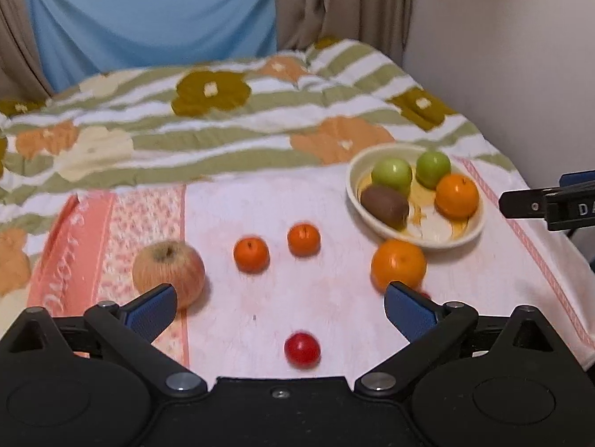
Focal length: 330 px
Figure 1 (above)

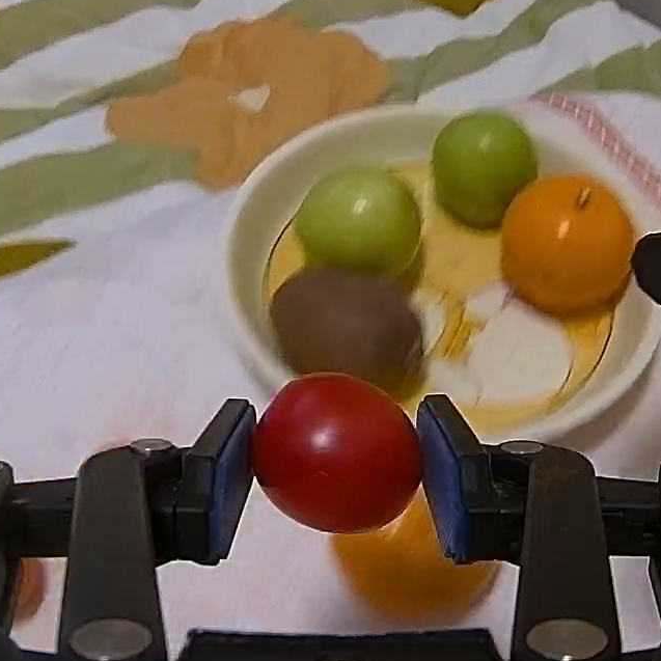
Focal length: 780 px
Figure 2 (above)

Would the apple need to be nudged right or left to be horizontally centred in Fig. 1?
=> left
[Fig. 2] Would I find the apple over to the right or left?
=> right
